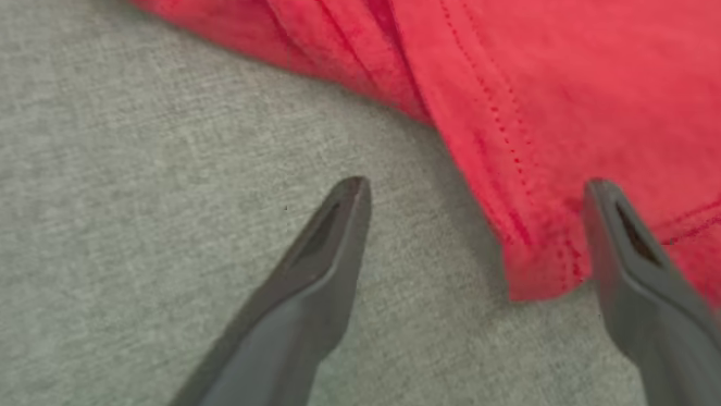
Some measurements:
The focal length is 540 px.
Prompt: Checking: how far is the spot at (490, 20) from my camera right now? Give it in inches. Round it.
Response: 5 inches.

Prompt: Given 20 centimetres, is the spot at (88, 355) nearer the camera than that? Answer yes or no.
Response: Yes.

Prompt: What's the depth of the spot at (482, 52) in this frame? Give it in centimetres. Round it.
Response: 12 centimetres.

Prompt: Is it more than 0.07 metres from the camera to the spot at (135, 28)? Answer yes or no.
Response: Yes.

